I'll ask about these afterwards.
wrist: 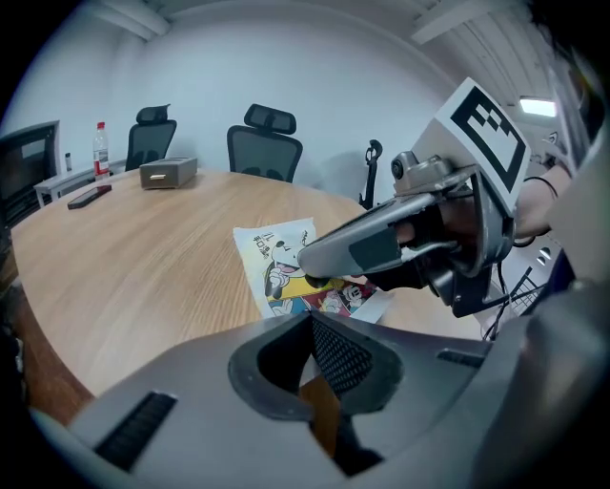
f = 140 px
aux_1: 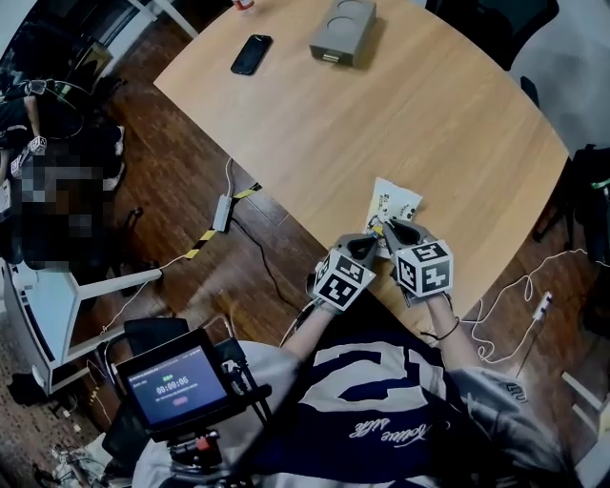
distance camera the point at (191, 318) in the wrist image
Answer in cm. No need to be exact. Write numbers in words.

nine centimetres

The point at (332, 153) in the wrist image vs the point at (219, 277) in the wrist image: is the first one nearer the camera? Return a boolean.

false

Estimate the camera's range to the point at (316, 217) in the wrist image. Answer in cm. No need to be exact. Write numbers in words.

thirty-five centimetres

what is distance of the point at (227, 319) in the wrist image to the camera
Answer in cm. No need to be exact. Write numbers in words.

ten centimetres

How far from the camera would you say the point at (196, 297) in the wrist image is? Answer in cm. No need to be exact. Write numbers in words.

eleven centimetres

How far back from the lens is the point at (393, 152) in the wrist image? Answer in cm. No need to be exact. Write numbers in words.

one hundred thirty centimetres

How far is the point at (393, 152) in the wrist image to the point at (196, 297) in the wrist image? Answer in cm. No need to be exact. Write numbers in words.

one hundred ninety-one centimetres

